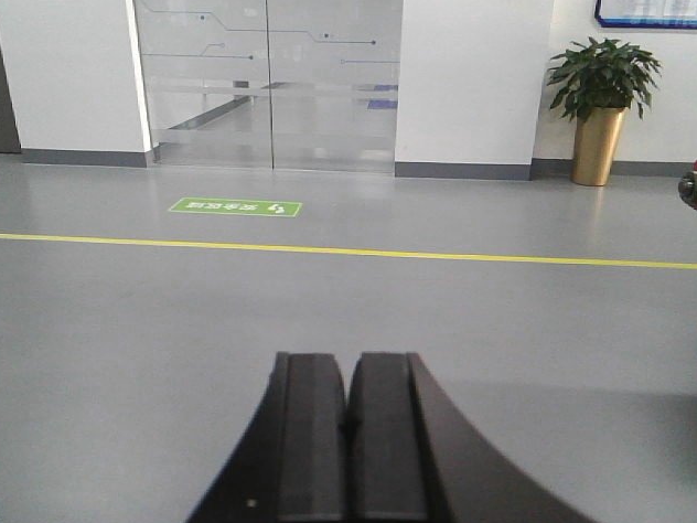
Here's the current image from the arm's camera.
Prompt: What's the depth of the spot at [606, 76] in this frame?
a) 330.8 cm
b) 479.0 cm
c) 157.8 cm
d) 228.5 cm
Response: a

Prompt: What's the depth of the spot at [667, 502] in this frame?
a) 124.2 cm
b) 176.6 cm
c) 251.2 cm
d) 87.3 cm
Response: a

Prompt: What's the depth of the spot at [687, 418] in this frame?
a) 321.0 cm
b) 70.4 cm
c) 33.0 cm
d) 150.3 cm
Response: d

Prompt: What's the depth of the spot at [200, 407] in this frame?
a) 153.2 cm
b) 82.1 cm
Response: a

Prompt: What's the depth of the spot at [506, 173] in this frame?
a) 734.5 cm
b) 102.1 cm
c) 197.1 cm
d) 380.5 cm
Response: d

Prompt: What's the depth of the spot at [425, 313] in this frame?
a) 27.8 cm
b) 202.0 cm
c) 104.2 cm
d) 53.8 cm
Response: b

